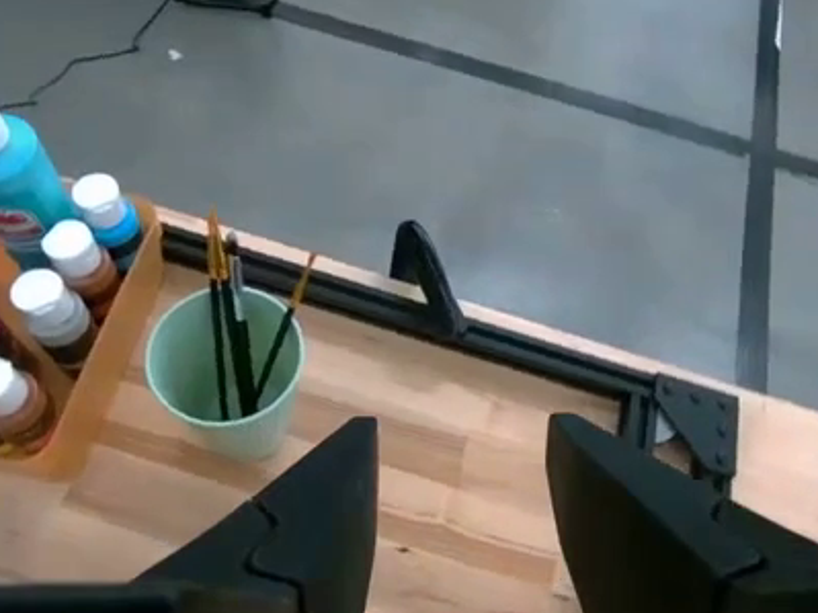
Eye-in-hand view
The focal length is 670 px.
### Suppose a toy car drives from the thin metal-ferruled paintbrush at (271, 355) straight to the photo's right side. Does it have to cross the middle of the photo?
yes

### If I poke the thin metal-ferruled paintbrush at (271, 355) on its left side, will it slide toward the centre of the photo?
yes

